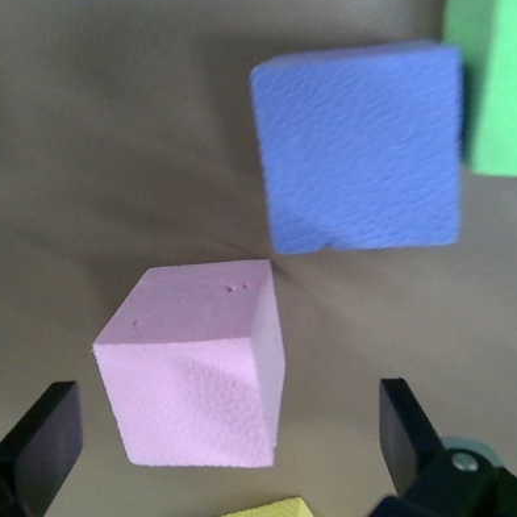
With the gripper as reference, the pink cube sits to the left.
Projected onto the approach axis, the distance from the fingertips to the pink cube comes to 0.7 inches.
